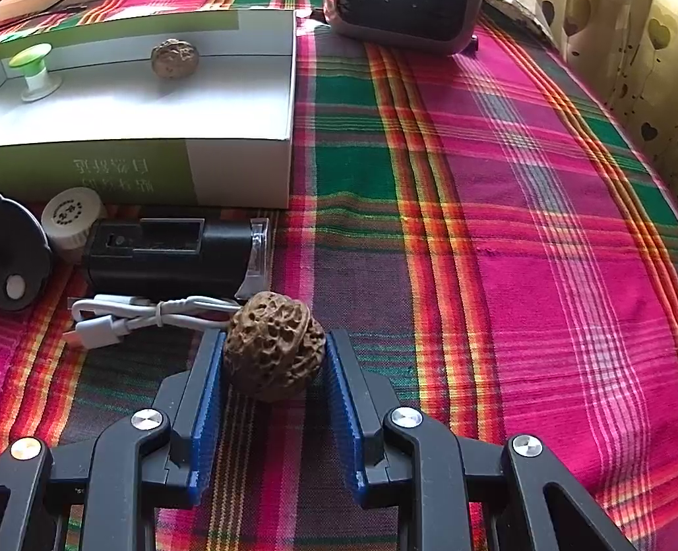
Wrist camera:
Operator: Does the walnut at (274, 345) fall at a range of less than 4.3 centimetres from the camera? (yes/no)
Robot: No
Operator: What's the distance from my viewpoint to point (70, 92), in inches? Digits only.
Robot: 8.0
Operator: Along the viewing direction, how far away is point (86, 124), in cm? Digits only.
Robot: 18.5
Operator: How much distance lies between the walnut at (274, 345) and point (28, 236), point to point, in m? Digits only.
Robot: 0.100
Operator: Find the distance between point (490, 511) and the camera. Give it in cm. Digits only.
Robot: 7.2
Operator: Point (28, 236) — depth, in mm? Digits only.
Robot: 115
